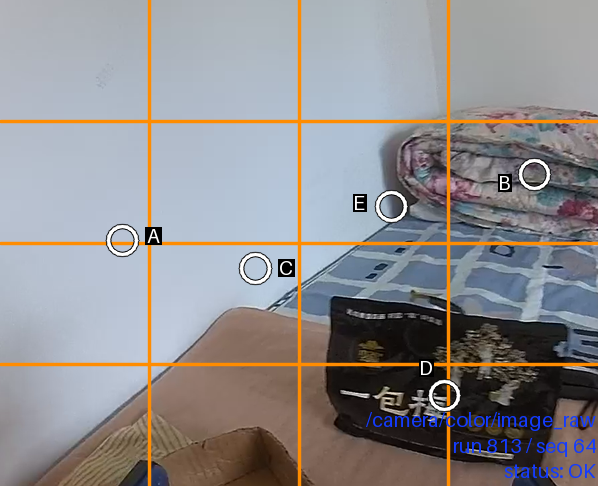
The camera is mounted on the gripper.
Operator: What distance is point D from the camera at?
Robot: 0.35 meters
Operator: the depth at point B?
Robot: 0.91 meters
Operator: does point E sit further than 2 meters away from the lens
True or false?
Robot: False
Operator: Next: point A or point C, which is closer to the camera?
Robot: Point A
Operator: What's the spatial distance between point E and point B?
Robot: 0.42 meters
